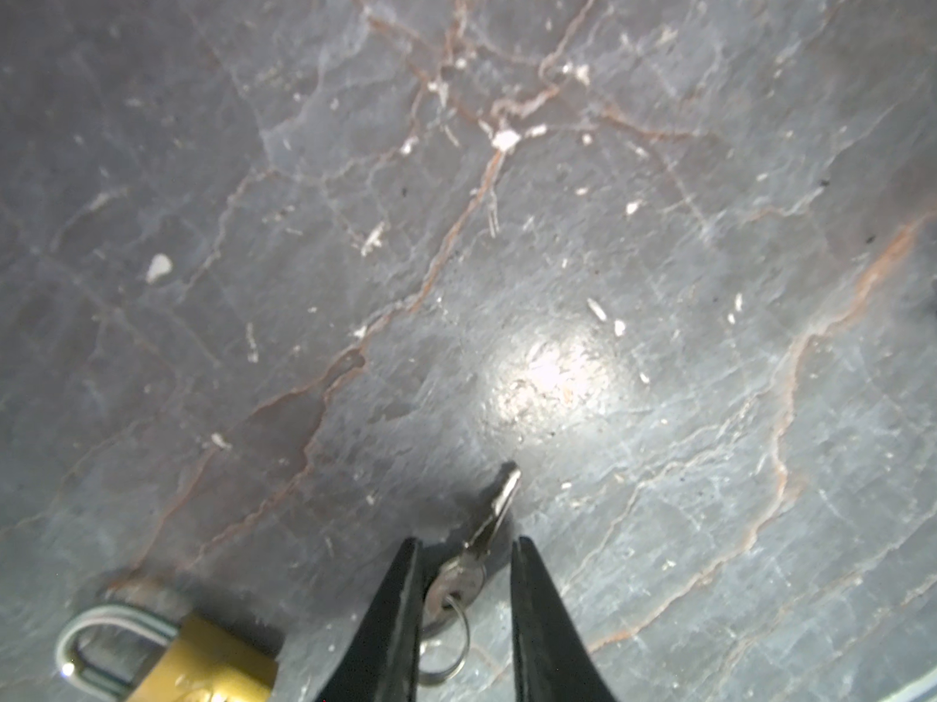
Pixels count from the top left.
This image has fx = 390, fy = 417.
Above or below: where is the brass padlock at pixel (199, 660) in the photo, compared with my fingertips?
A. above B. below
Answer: B
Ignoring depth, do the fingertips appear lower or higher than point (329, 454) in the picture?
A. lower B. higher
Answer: A
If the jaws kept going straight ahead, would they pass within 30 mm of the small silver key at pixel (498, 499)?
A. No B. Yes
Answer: B
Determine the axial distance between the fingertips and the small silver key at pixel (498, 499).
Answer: 0.9 cm
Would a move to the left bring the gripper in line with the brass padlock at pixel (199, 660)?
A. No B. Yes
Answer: B
